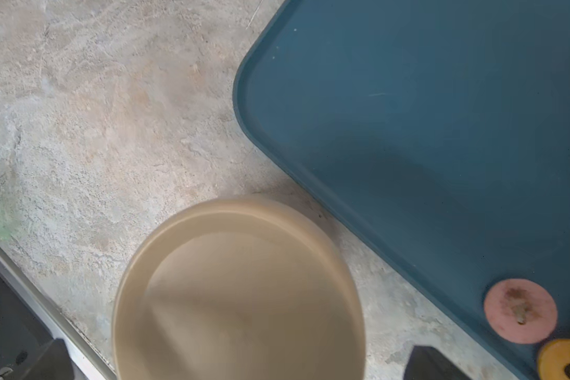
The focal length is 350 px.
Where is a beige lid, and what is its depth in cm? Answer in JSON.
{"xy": [239, 346], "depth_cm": 10.9}
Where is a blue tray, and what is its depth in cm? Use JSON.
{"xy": [520, 0], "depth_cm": 18.9}
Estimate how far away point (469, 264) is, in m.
0.188
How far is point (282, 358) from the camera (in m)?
0.106
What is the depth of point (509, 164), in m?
0.186
